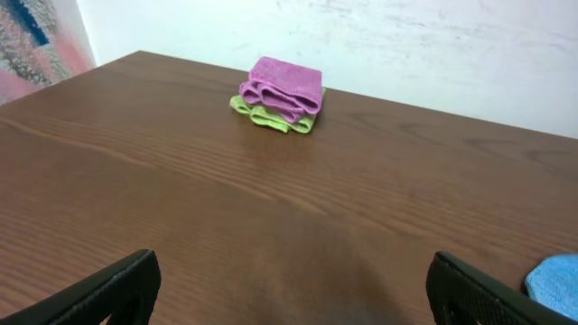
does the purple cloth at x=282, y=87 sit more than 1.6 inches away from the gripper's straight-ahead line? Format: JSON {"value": false}
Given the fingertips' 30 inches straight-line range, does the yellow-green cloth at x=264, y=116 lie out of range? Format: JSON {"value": false}
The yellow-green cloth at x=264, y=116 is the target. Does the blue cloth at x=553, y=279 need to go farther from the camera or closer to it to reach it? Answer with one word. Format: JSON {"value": "farther"}
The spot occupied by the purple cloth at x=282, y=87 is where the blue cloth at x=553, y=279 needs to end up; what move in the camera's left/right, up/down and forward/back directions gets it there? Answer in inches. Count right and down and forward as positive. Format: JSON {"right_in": -11, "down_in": -9, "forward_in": 5}
